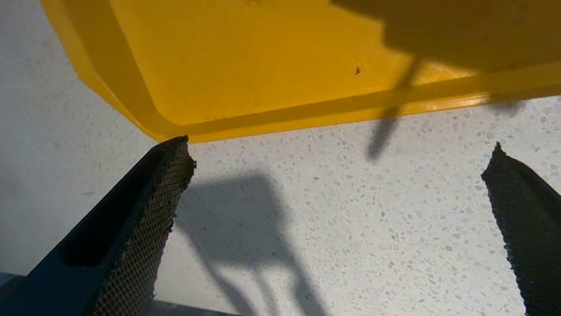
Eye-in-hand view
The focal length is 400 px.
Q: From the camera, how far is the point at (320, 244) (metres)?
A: 0.297 metres
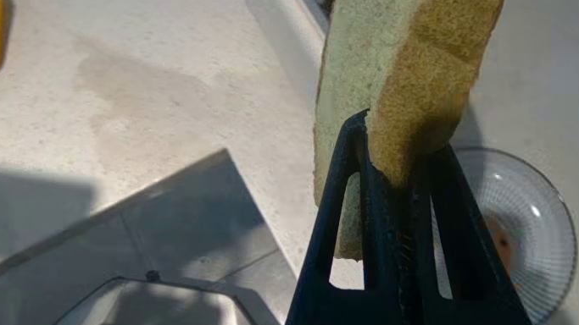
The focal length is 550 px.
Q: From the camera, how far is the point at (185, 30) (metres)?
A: 0.611 metres
